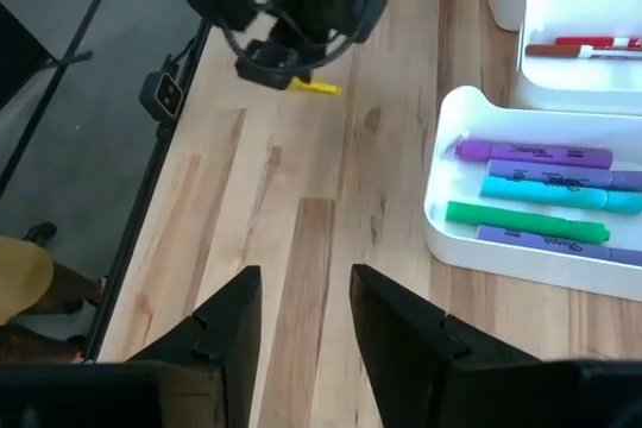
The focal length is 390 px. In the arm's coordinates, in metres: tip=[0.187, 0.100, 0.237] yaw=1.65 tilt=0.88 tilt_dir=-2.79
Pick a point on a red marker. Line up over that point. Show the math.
Red marker: at (600, 42)
Where the gripper would land: (379, 366)
Gap right in the image ≈ 0.247 m
Gap up in the image ≈ 0.286 m
Image right, in the arm's axes = (cos(yaw), sin(yaw)) = (cos(1.65), sin(1.65)) = (-0.079, 0.997)
Image up, in the arm's axes = (-sin(yaw), cos(yaw)) = (-0.997, -0.079)
Move = gap right × image right + gap up × image up = 0.247 × (-0.079, 0.997) + 0.286 × (-0.997, -0.079) = (-0.305, 0.224) m
New position = tip + move = (0.187, 0.100) + (-0.305, 0.224) = (-0.118, 0.324) m
Distance to move = √((-0.305)² + 0.224²) = 0.378 m
Already lined up (within 0.02 m)? 0.378 ≥ 0.02, so no
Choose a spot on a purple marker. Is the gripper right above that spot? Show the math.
Purple marker: at (476, 150)
Where the gripper would land: (379, 366)
Gap right in the image ≈ 0.112 m
Gap up in the image ≈ 0.183 m
Image right, in the arm's axes = (cos(yaw), sin(yaw)) = (cos(1.65), sin(1.65)) = (-0.079, 0.997)
Image up, in the arm's axes = (-sin(yaw), cos(yaw)) = (-0.997, -0.079)
Move = gap right × image right + gap up × image up = 0.112 × (-0.079, 0.997) + 0.183 × (-0.997, -0.079) = (-0.191, 0.097) m
New position = tip + move = (0.187, 0.100) + (-0.191, 0.097) = (-0.004, 0.197) m
Distance to move = √((-0.191)² + 0.097²) = 0.214 m
Lined up (within 0.02 m)? 0.214 ≥ 0.02, so no
